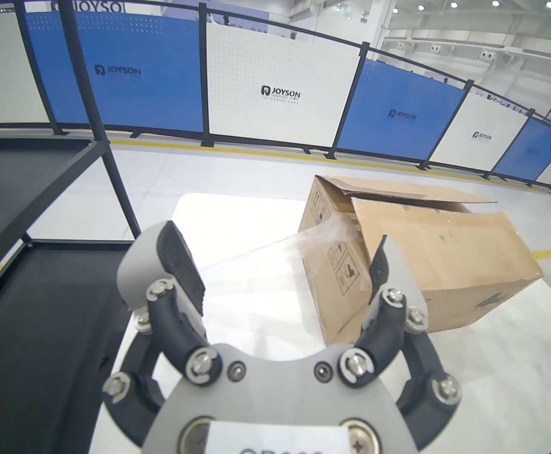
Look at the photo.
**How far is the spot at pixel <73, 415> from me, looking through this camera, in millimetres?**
Close to 351mm.

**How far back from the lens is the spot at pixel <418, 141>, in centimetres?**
268.5cm or so.

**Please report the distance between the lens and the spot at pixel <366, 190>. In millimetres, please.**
Depth: 283mm.

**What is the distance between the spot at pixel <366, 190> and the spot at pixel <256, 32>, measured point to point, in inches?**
86.8in

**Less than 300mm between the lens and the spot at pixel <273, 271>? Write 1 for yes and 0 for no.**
0

